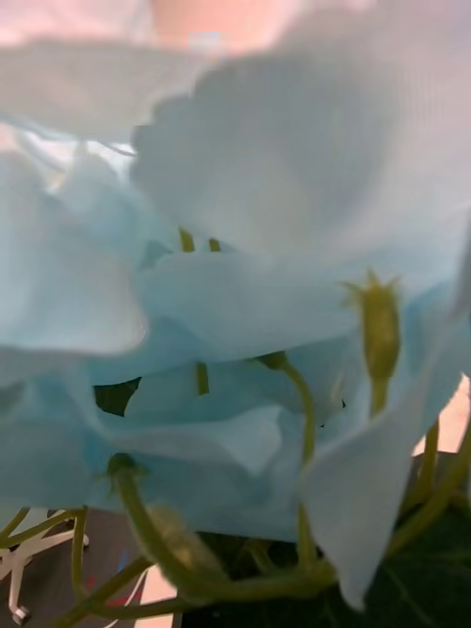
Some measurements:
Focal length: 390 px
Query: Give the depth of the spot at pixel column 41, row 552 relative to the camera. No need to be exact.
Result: ~2.21 meters.
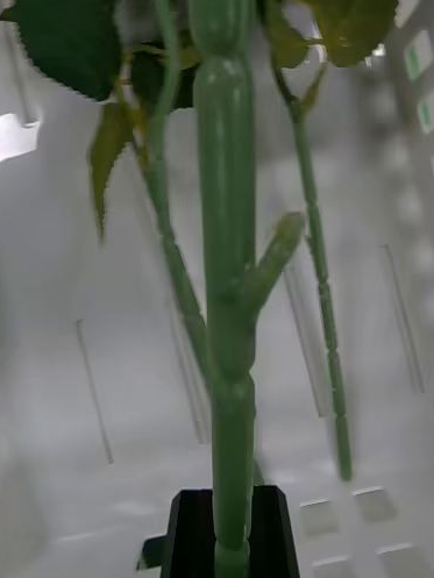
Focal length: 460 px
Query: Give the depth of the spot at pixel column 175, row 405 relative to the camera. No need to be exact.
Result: ~0.23 meters.
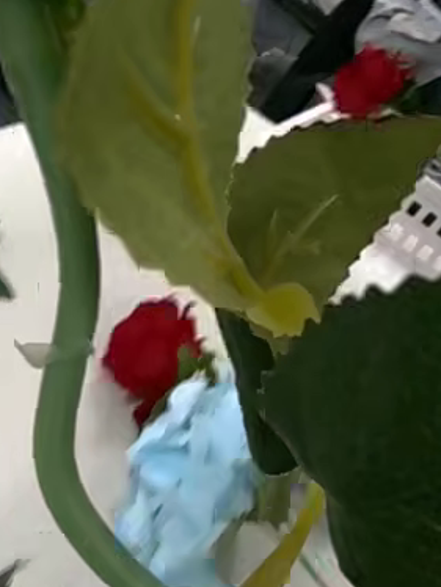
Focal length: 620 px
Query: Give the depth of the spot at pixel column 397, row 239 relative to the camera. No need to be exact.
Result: ~0.87 meters.
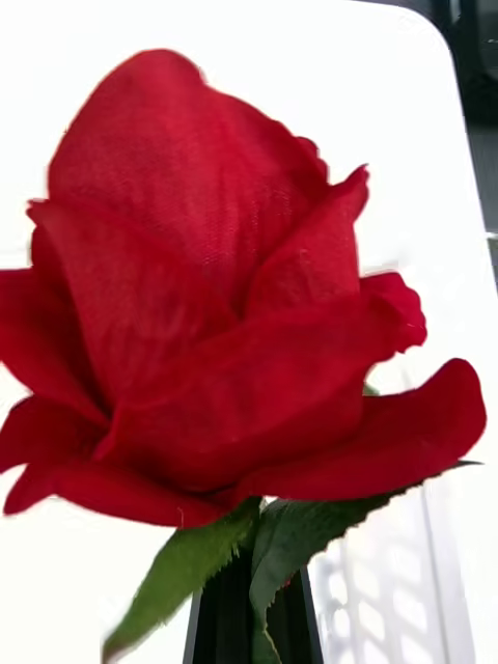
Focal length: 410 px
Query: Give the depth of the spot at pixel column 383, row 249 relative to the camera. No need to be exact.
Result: ~0.33 meters.
